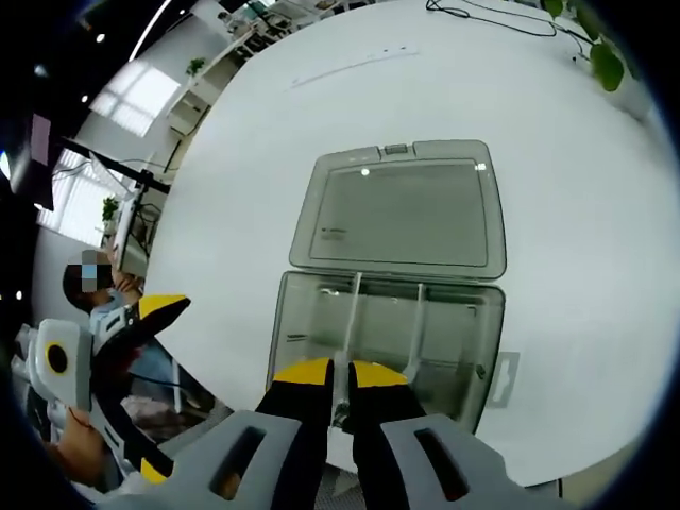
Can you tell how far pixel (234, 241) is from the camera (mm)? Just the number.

291

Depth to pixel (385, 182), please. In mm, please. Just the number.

180

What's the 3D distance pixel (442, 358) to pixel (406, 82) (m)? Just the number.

0.327

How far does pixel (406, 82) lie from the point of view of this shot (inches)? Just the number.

8.9

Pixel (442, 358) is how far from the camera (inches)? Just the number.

5.8

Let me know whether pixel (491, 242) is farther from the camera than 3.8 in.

yes

